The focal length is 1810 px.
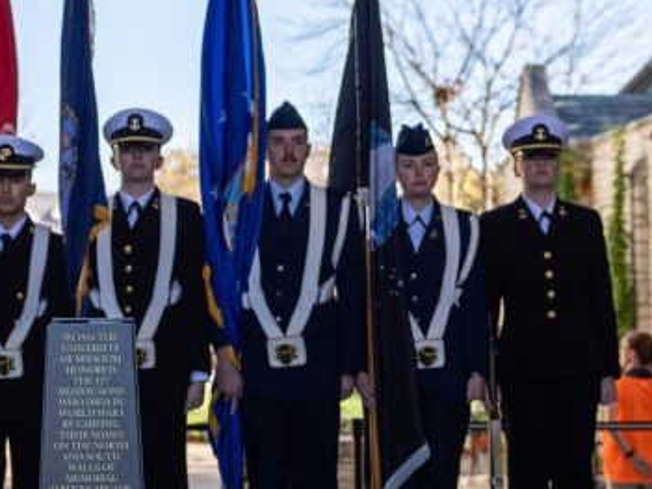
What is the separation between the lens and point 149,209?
716cm

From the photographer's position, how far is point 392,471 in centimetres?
726

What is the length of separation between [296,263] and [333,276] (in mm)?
160

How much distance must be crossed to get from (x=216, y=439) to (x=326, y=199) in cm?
108

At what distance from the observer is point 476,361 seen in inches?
293

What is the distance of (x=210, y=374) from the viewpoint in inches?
287

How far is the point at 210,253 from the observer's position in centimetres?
731

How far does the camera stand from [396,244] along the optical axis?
24.1 ft

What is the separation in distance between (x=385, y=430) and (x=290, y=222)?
36.0 inches

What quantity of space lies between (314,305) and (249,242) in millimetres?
367

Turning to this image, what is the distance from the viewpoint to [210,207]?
746 cm

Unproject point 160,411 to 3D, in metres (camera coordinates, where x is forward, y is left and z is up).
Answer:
(7.16, 0.66, -0.67)

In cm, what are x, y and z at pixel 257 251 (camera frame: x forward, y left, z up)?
(734, 28, -3)

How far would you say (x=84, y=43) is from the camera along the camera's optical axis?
753 cm

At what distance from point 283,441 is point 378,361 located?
50 centimetres

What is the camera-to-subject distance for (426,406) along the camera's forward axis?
7.39 m

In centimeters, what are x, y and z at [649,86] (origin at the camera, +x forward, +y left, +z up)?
(5177, -891, 438)
